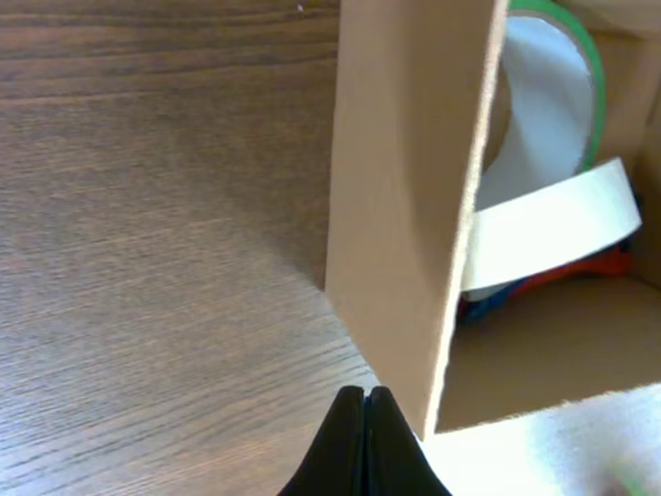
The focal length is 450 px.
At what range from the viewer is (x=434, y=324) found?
0.119 m

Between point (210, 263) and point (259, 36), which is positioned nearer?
point (259, 36)

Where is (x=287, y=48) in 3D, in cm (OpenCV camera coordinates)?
(-1.6, -7.7, 17.5)

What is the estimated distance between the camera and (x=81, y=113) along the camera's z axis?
0.540ft

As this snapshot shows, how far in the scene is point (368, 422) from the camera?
0.079 m

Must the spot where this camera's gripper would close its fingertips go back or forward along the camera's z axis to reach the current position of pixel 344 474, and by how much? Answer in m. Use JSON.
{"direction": "back", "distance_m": 0.035}

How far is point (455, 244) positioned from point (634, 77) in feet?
0.665

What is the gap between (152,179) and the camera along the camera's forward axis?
0.587ft

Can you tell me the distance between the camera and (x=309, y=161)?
0.194 metres

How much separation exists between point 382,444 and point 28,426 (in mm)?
195

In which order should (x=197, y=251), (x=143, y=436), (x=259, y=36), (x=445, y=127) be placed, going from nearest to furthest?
(x=445, y=127) < (x=259, y=36) < (x=197, y=251) < (x=143, y=436)

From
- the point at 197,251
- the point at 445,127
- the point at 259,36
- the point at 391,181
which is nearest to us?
the point at 445,127

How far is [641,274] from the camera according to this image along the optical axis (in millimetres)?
248

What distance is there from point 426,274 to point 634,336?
0.461 feet

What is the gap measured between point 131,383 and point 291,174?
117mm

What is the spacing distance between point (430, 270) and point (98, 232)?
5.16 inches

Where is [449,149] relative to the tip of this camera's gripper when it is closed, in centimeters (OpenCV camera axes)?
(2.2, -5.8, 1.3)

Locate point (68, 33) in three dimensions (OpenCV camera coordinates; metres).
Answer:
(-0.086, -0.071, 0.155)

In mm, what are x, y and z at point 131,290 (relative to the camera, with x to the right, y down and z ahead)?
(-81, 17, 192)

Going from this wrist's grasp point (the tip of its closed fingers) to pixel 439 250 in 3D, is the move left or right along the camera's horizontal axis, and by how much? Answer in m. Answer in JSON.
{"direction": "right", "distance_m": 0.021}

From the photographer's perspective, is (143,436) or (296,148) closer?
(296,148)

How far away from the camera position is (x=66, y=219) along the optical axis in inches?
6.90

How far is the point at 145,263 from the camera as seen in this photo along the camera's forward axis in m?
0.190

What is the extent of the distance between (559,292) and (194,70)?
217mm

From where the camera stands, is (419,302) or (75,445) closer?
(419,302)

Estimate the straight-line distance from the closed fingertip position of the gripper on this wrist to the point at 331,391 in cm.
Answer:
15.4

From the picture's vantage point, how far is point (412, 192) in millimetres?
128
